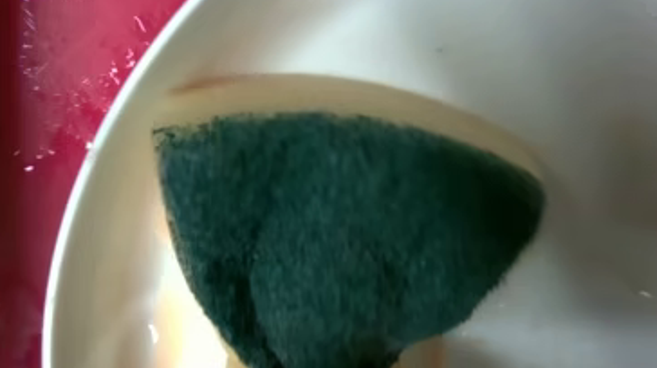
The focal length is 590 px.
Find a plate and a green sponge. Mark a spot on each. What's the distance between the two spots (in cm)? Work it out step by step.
Plate: at (641, 4), depth ~ 9.9 cm
Green sponge: at (352, 224), depth ~ 9.3 cm
Gap in the image plane ~ 6.2 cm
Depth gap = 9.9 - 9.3 = 0.6 cm
Total distance = sqrt(gap in the image plane**2 + depth gap**2) = sqrt(6.2**2 + 0.6**2) = 6.2 cm
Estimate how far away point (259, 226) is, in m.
0.093
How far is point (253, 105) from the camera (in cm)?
9.6
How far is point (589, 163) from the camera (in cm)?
10.7
